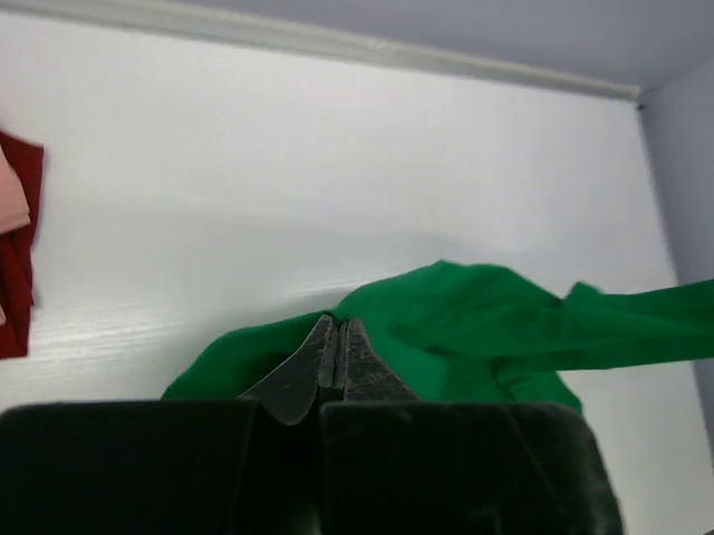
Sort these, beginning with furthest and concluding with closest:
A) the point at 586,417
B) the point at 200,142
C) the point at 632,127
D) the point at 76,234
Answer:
the point at 632,127 > the point at 586,417 > the point at 200,142 > the point at 76,234

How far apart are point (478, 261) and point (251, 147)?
0.990ft

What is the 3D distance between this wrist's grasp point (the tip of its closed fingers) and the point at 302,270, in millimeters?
315

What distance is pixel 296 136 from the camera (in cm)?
47.9

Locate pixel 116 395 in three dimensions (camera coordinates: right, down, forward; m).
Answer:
(-0.211, 0.105, 0.375)

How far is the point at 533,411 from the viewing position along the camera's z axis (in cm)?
3.4

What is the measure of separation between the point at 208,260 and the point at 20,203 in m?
0.153

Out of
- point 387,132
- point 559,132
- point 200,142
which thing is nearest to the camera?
point 200,142

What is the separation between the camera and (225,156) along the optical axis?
445 millimetres

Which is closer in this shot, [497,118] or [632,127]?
[497,118]

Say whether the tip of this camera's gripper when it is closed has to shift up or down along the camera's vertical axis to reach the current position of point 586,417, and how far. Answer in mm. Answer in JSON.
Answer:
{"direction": "down", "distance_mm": 177}

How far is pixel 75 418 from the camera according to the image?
0.111 ft

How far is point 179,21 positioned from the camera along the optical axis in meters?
0.447

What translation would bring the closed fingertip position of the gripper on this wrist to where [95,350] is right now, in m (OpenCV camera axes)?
(-0.223, 0.050, 0.225)

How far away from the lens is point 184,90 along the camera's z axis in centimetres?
43.8

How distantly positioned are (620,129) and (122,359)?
30.75 inches

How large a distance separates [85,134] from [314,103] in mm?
232

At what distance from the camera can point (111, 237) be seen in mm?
392

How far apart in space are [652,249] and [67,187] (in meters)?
0.793

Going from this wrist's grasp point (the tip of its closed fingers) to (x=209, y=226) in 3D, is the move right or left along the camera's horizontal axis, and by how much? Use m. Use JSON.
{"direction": "left", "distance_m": 0.142}

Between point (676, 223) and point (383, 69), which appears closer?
point (383, 69)

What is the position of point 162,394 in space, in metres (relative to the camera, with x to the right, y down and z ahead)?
(-0.177, 0.108, 0.388)

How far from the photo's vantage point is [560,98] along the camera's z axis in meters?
0.661

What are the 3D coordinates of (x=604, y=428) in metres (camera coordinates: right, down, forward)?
(0.335, 0.212, 0.593)

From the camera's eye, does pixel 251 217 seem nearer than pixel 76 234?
No

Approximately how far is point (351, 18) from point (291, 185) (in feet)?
0.714

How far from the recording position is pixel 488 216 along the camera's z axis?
0.568 meters
